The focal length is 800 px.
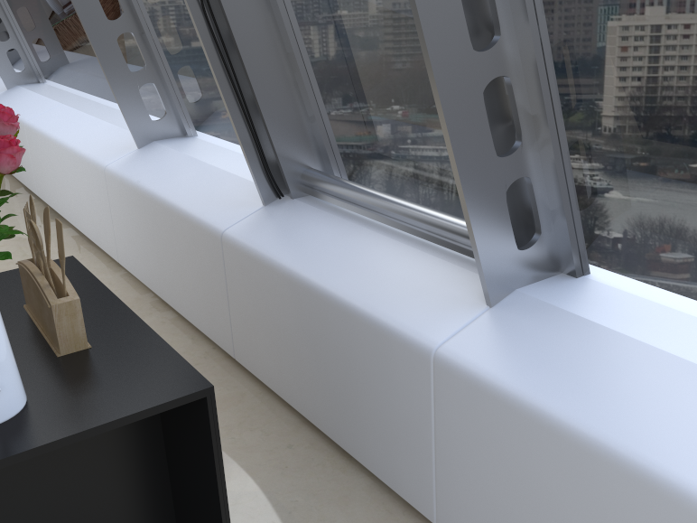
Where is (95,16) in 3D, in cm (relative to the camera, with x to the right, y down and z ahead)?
(-134, -130, 421)

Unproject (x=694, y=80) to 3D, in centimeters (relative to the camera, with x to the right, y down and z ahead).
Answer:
(74, -39, 171)

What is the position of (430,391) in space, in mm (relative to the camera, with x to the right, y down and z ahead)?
(228, 363, 2245)

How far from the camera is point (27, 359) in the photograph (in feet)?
5.81

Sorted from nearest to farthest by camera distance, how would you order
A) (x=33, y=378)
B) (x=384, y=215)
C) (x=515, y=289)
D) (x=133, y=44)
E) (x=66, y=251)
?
(x=33, y=378)
(x=515, y=289)
(x=384, y=215)
(x=133, y=44)
(x=66, y=251)

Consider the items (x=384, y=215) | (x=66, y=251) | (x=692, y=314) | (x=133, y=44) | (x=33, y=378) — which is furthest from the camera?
(x=66, y=251)

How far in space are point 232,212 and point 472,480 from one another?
5.47ft

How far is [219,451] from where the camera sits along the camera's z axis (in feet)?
5.47

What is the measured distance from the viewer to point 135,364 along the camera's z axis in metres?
1.72

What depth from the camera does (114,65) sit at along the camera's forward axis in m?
4.34

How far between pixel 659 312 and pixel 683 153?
0.47 m

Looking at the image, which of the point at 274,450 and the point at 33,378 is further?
the point at 274,450

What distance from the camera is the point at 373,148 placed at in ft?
9.82

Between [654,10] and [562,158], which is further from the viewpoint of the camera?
[562,158]

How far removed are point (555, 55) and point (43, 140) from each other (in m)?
4.47

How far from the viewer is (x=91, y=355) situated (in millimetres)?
1771

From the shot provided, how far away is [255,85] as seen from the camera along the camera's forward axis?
307cm

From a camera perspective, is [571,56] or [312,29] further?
[312,29]

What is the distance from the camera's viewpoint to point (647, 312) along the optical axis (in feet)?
6.95

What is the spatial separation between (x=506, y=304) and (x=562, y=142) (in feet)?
1.55

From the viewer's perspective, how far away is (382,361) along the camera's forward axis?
2424mm

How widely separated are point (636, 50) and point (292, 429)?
1863mm

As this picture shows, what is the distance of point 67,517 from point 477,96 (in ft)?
4.65
